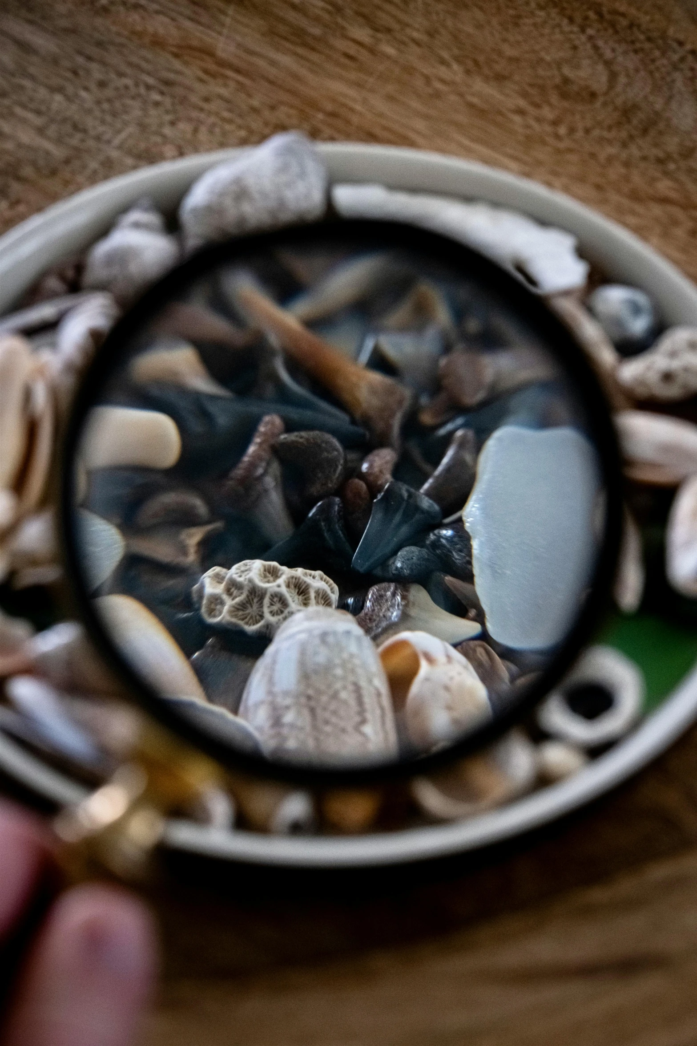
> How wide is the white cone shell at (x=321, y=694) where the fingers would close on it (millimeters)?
16 mm
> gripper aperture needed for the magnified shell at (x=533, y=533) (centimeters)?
1.5 cm
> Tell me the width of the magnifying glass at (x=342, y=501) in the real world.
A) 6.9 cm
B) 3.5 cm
A)
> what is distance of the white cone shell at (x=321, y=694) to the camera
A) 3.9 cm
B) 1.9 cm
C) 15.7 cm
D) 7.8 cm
C)
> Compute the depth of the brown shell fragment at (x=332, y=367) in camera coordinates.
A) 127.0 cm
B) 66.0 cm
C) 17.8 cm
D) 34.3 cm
C)
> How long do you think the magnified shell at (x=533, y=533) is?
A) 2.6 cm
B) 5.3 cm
A)
